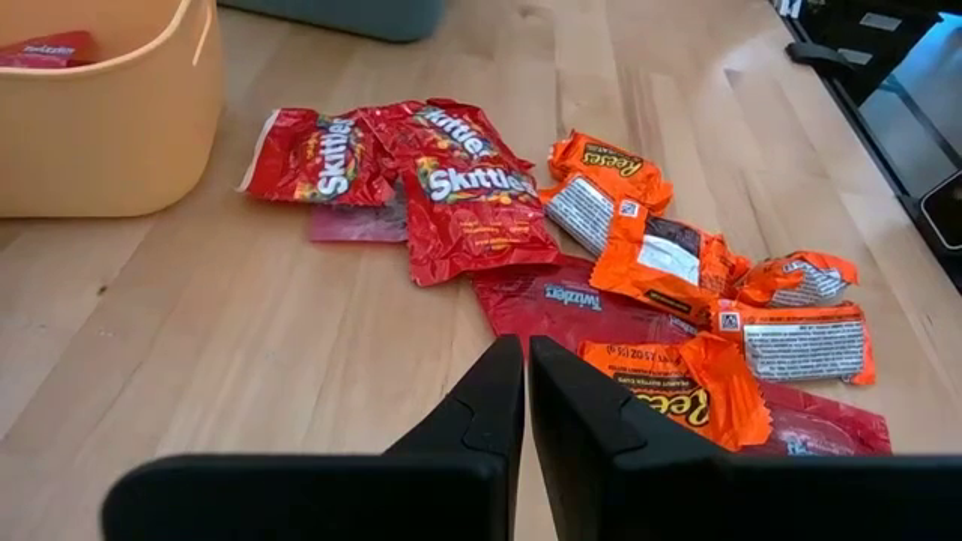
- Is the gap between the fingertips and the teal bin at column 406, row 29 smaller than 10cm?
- no
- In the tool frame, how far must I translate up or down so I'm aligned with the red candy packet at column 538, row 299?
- 2.8cm down
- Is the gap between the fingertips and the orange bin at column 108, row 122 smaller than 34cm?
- yes
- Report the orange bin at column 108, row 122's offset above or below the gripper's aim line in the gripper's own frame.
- 4.8cm up
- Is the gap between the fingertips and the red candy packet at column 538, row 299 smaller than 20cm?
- yes
